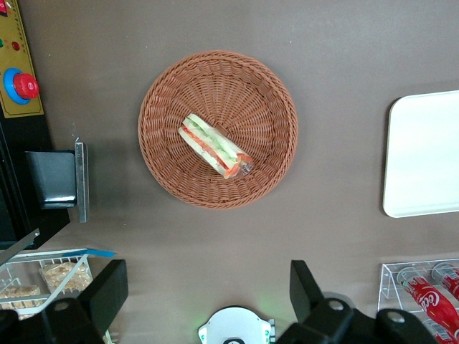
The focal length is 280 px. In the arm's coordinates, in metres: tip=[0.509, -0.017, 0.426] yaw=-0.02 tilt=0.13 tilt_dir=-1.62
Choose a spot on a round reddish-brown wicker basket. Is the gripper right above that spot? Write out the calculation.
Round reddish-brown wicker basket: pixel (222, 86)
Spot straight below the gripper: (223, 152)
Offset right in the picture: about -0.002 m
Offset up in the picture: about 0.108 m
Picture right, in the arm's axes = (cos(yaw), sin(yaw)) = (cos(-0.02), sin(-0.02)) = (1.000, -0.020)
Picture up, in the arm's axes = (-sin(yaw), cos(yaw)) = (0.020, 1.000)
Move = offset right * picture right + offset up * picture up = -0.002 * (1.000, -0.020) + 0.108 * (0.020, 1.000) = (0.000, 0.108) m
Goal = tip + move = (0.509, -0.017) + (0.000, 0.108) = (0.509, 0.091) m
Length of the move = sqrt(0.000^2 + 0.108^2) = 0.108 m
Lined up (within 0.02 m)? 0.108 >= 0.02, so no
